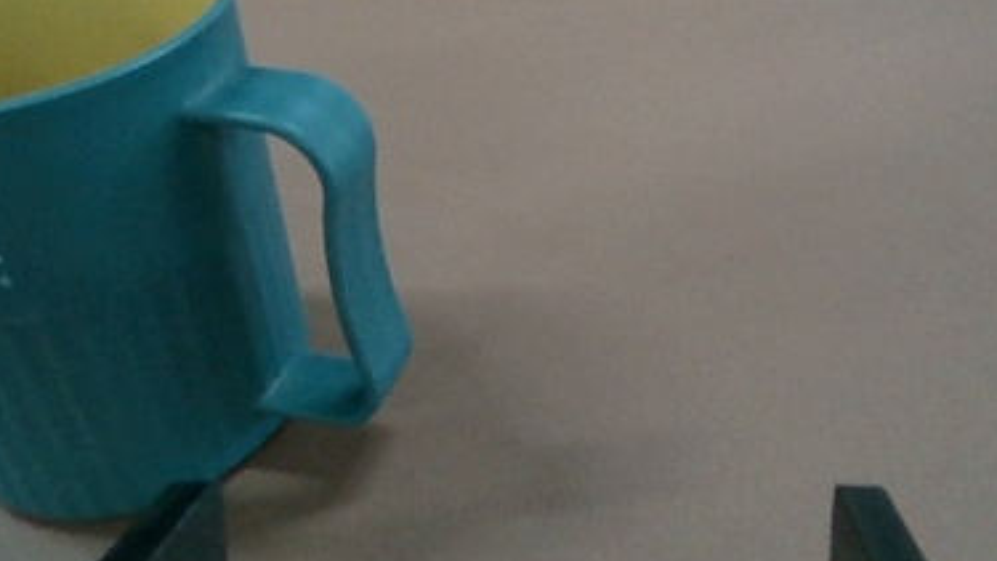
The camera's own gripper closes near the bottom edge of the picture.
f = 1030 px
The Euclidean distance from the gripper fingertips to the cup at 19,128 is 4.1in.
